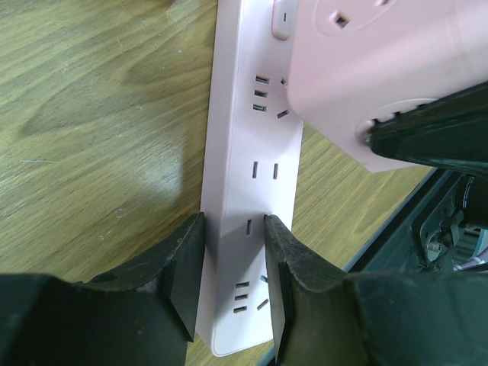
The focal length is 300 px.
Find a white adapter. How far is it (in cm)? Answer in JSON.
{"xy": [371, 60], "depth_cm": 7.0}
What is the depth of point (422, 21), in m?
0.06
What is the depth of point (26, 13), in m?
0.11
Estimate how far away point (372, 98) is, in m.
0.08
